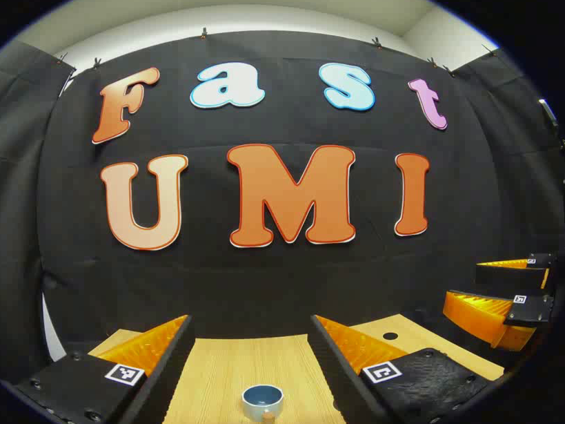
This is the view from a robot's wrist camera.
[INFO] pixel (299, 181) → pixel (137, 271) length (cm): 59
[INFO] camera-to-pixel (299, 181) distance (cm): 62
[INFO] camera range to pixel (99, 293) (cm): 52
